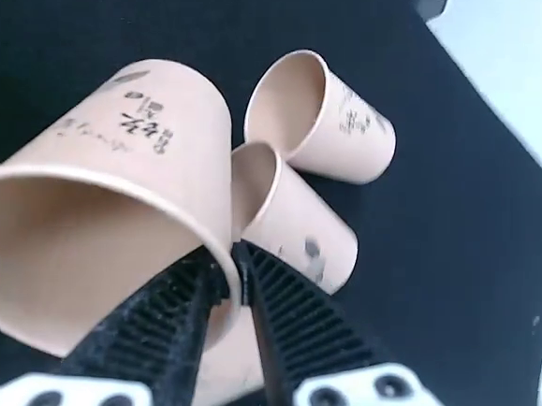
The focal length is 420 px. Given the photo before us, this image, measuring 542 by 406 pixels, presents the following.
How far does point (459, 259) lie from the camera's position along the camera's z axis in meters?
0.391

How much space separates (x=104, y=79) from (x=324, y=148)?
0.435 feet

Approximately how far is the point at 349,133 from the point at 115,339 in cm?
20.6

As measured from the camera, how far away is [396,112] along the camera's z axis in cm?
36.2

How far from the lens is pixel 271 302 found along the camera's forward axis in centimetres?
10.5

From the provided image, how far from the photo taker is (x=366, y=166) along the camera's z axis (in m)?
0.294

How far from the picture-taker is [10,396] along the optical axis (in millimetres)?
73

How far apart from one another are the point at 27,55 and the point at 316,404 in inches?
8.69

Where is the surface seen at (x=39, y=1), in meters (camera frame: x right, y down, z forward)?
(-0.121, -0.106, 0.219)

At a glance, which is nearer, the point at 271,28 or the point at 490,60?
the point at 271,28

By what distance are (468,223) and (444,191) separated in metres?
0.044

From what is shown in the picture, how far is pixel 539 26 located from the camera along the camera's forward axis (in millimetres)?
733

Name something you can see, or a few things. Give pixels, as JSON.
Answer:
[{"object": "tapered tan paper cup", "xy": [112, 225]}]

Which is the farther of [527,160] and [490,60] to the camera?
[490,60]

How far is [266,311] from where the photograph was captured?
10.3 centimetres

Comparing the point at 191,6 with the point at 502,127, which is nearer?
the point at 191,6

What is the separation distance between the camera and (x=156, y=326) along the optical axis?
0.097 metres

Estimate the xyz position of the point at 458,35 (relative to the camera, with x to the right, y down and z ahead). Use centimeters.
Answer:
(39.4, -35.4, 89.5)
